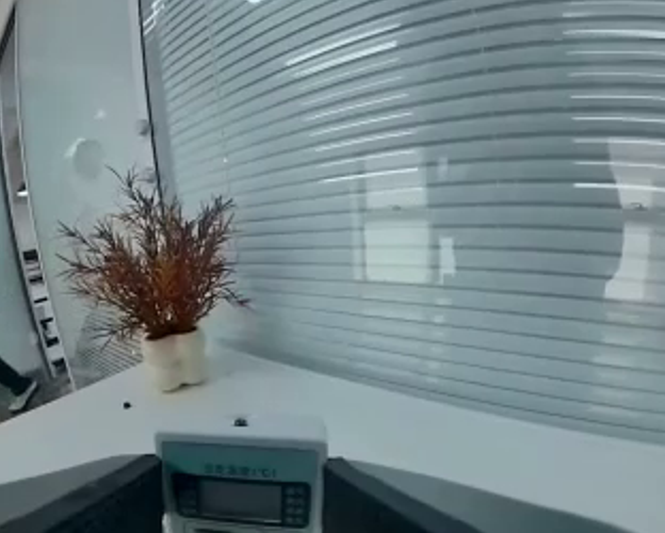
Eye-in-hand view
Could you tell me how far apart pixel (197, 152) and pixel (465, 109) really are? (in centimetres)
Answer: I'd say 41.0cm.
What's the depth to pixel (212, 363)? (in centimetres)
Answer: Roughly 47.1cm.
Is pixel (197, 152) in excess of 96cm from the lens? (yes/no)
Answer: no
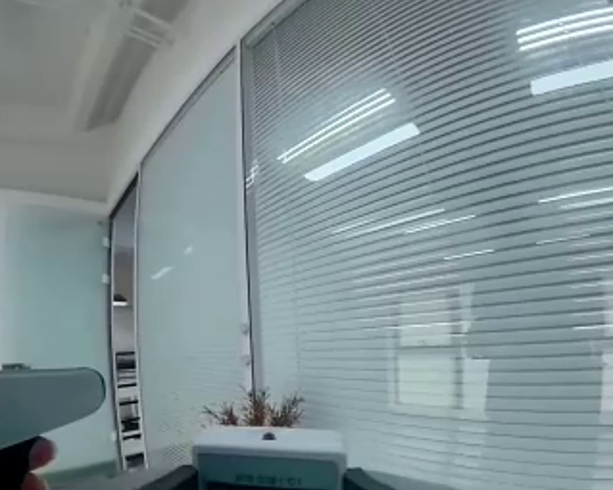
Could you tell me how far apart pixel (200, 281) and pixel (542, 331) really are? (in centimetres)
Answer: I'd say 103.9cm.
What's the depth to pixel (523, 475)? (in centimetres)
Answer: Roughly 33.5cm.
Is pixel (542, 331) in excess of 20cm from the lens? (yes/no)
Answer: yes
